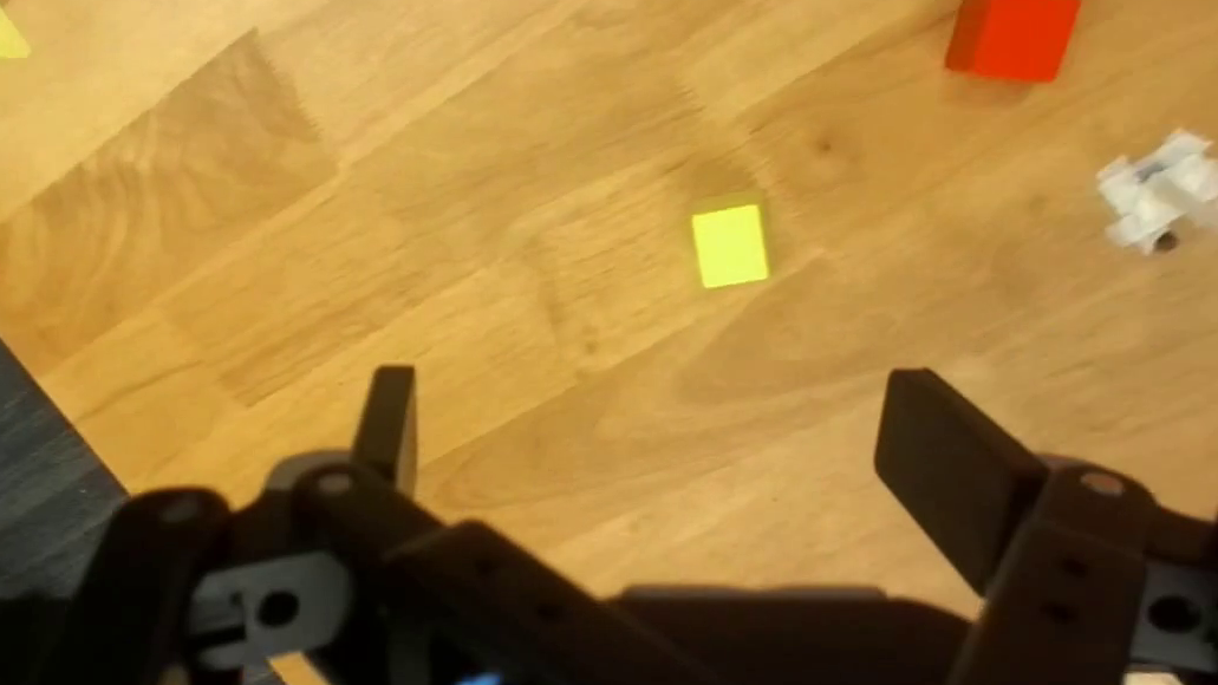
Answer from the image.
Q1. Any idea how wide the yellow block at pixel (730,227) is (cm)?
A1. 2.9cm

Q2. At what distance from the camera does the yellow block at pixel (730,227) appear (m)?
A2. 0.372m

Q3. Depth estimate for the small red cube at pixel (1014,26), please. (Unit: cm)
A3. 33.1cm

